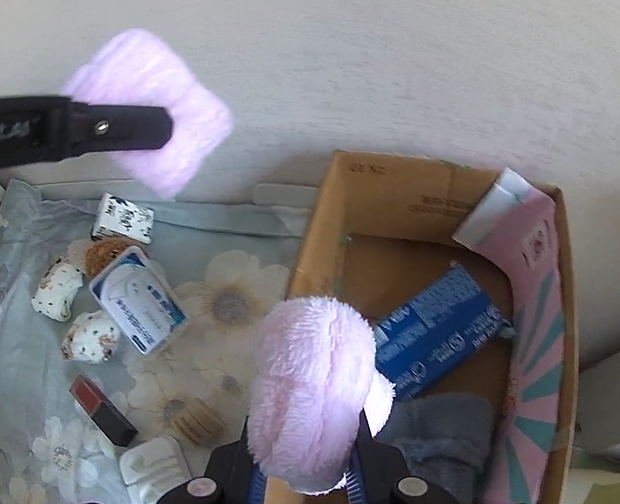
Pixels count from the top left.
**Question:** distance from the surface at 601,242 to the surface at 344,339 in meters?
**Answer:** 0.286 meters

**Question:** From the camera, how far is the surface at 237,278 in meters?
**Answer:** 0.323 meters

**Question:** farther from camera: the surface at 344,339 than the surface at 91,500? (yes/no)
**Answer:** no

